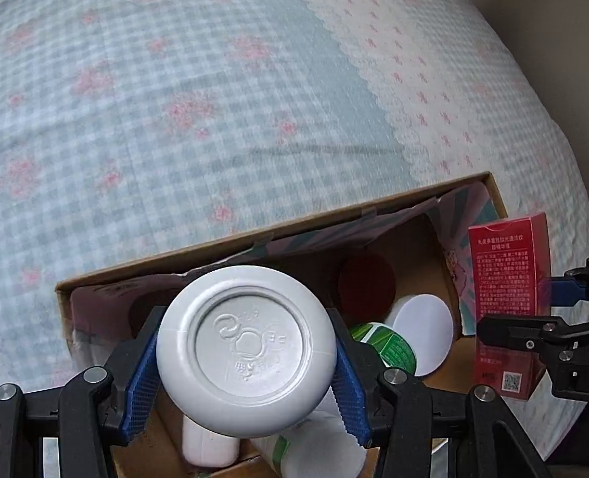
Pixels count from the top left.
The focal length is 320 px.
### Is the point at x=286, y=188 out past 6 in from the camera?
yes

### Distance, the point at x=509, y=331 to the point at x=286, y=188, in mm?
206 mm

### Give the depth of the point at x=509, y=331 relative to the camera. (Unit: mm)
136 mm

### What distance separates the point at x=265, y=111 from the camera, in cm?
28.3 cm

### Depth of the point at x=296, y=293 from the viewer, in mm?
98 mm

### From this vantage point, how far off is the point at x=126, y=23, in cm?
26.6 cm

